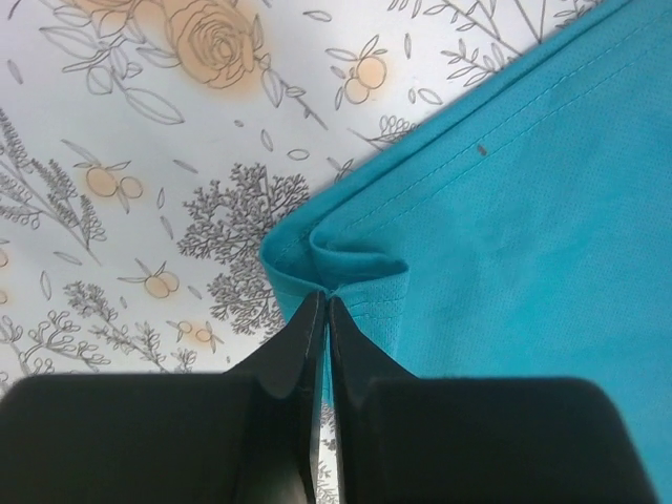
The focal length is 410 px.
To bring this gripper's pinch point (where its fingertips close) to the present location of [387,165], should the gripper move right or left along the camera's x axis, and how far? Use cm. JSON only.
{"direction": "right", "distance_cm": 2.3}

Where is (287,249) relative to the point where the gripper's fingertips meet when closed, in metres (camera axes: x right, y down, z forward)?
(-0.015, -0.021, 0.015)

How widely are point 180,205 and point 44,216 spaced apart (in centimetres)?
5.4

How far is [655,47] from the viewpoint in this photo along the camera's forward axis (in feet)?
0.43

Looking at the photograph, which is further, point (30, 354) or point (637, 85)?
point (30, 354)

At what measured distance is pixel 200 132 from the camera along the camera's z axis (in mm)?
146

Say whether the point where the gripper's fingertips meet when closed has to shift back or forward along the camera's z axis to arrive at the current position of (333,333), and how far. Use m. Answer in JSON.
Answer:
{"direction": "back", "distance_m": 0.043}

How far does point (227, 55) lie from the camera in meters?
0.14

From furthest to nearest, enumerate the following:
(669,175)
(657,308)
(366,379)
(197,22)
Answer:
(657,308)
(669,175)
(197,22)
(366,379)

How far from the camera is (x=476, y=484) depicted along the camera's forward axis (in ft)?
0.09

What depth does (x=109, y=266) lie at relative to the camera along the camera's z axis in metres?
0.17

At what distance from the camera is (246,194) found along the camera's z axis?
156mm

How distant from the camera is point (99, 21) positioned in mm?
130

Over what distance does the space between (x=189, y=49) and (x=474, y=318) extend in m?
0.15

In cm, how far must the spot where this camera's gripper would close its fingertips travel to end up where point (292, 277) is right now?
2.4

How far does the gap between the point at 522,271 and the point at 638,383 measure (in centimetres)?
9.5

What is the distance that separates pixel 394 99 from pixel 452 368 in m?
0.12

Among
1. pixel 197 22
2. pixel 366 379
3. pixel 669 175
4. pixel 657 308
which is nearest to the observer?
pixel 366 379

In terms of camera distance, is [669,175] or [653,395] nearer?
[669,175]

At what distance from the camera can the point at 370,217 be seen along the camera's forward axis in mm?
158

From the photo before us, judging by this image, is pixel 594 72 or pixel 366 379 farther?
pixel 594 72

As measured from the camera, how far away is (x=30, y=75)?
0.14m

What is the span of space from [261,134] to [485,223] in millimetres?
91

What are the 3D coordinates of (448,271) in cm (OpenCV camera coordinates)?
(5.0, 0.6, 16.8)

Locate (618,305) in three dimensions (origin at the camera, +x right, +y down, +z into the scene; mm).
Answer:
(127, 21, 178)

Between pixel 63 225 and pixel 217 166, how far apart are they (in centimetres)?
6.8

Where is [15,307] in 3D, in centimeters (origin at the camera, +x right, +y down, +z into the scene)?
(-13.7, 2.3, 17.9)
